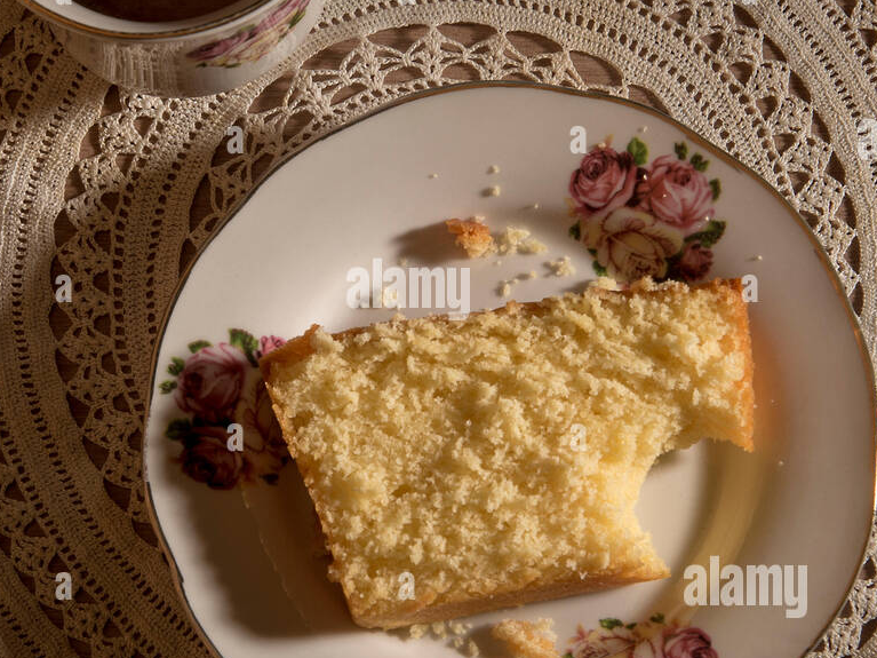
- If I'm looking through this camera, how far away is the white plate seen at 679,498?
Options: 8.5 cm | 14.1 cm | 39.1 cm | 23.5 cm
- 39.1 cm
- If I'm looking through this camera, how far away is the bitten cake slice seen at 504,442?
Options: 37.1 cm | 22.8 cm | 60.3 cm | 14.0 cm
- 37.1 cm
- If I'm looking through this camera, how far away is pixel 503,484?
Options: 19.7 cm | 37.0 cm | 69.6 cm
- 37.0 cm
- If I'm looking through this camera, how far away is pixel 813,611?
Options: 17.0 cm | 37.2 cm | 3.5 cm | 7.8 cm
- 37.2 cm
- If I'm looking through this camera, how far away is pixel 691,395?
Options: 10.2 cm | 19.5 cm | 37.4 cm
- 37.4 cm
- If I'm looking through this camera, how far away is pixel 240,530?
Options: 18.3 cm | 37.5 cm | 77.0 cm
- 37.5 cm
